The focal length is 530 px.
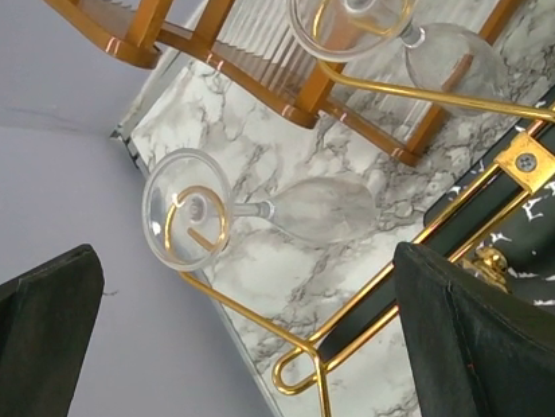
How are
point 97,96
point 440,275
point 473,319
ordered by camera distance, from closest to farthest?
point 473,319 → point 440,275 → point 97,96

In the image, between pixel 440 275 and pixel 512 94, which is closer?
pixel 440 275

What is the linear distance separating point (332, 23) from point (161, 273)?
0.488 meters

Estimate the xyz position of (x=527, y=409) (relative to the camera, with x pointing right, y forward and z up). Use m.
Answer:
(0.035, 0.075, -0.028)

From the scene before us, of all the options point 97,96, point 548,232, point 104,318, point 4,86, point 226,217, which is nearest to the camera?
point 226,217

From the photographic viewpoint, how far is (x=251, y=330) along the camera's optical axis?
2.053 ft

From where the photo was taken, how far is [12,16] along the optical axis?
0.539 m

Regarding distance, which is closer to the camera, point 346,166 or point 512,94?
point 512,94

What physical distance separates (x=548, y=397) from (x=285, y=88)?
356mm

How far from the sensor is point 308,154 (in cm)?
57.8

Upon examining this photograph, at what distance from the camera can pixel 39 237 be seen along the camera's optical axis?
1.907 ft

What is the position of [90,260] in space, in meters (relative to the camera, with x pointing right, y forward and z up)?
(-0.049, 0.139, -0.014)

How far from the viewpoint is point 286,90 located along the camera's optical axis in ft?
1.324

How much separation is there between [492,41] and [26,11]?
0.465 meters

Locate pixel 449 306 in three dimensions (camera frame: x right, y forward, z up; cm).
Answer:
(3.4, 10.5, -1.9)

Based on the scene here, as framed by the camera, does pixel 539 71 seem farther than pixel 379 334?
No

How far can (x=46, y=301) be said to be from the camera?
0.365ft

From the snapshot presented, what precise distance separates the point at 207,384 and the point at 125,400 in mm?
108

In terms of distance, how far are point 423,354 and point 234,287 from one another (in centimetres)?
52.6

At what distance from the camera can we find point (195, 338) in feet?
2.094

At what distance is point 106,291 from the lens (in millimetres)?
596

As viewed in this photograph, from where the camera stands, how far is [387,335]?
53.0 centimetres

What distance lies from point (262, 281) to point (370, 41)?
418mm
